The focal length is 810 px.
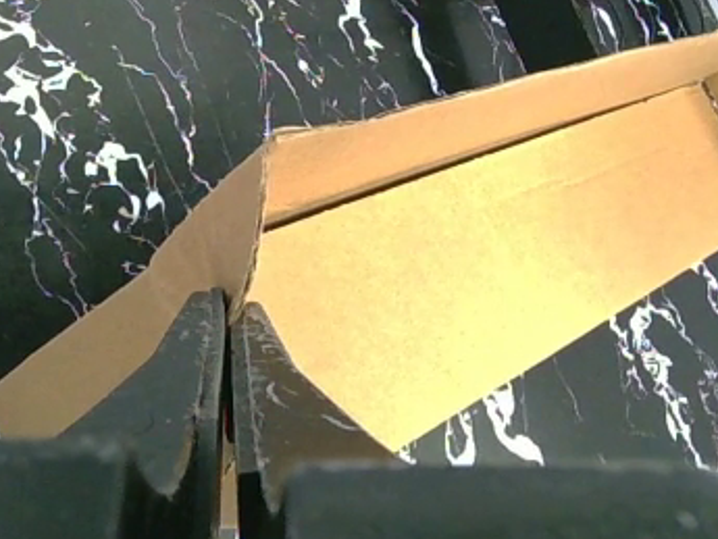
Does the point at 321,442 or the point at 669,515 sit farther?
the point at 321,442

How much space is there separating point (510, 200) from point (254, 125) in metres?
0.218

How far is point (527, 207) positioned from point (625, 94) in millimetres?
65

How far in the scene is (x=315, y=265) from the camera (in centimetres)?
20.2

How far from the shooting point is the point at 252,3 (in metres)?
0.455

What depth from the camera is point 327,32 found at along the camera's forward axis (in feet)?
1.576

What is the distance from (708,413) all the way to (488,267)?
1.323ft

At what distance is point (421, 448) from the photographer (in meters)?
0.442

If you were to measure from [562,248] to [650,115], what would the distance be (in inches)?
3.30

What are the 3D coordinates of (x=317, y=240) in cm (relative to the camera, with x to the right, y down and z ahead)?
(-1.1, -0.7, 20.5)

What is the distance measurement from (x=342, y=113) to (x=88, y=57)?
0.150 metres

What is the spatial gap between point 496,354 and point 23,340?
21.1 cm

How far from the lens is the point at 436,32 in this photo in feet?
1.745

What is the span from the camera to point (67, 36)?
0.384m

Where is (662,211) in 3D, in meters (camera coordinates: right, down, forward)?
(0.104, -0.021, 0.296)

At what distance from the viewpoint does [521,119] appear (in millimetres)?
240

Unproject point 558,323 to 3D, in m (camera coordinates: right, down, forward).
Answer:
(0.057, 0.015, 0.249)

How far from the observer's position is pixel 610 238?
0.898 ft

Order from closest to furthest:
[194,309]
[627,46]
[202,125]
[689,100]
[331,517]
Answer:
[331,517] < [194,309] < [689,100] < [202,125] < [627,46]

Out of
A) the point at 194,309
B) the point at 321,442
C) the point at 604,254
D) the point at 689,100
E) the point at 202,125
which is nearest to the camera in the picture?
the point at 321,442

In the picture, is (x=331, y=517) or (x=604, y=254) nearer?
(x=331, y=517)

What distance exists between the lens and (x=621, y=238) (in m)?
0.277

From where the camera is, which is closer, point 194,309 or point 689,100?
point 194,309
